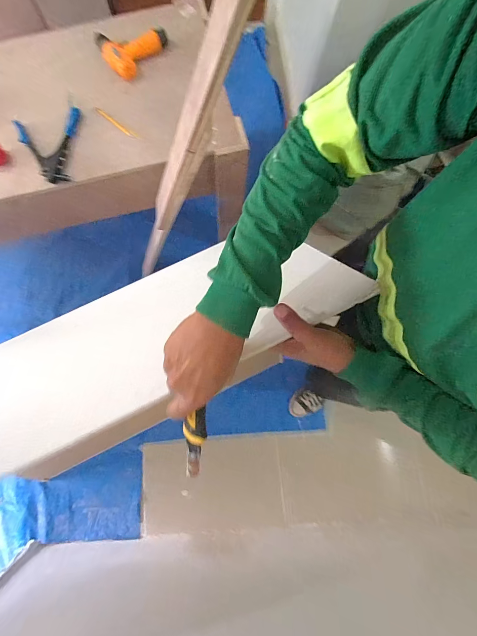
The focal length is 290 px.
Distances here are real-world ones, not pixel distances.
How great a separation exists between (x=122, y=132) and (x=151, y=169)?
0.455 ft

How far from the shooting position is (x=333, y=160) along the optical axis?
295 millimetres

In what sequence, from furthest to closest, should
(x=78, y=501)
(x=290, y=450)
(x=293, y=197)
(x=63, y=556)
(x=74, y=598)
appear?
1. (x=290, y=450)
2. (x=78, y=501)
3. (x=63, y=556)
4. (x=74, y=598)
5. (x=293, y=197)

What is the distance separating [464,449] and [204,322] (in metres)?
0.35

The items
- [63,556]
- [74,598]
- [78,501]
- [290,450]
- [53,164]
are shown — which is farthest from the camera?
[290,450]

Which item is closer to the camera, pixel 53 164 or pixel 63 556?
pixel 53 164

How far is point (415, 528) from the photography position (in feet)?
4.72

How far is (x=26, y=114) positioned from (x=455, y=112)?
1087mm

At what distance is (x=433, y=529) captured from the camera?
4.683ft

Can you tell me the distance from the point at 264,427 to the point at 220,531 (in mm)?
455

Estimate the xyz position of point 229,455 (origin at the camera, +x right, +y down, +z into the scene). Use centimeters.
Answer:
(-6.9, 69.1, 154.0)

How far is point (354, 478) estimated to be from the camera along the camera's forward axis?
1.56 meters

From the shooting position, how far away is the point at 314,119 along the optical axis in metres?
0.28

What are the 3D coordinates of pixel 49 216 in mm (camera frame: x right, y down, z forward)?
(-644, -345, 888)

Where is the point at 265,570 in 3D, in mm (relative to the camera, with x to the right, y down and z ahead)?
(87, 991, 1251)

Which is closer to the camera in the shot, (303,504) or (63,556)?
(63,556)

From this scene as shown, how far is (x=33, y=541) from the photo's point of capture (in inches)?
47.67

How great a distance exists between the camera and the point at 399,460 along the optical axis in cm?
157.0

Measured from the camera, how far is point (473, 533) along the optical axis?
1.39 metres

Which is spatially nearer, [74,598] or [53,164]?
[53,164]

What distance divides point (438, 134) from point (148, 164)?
30.83 inches

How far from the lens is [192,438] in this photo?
0.37 meters

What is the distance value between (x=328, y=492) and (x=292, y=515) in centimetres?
21.8
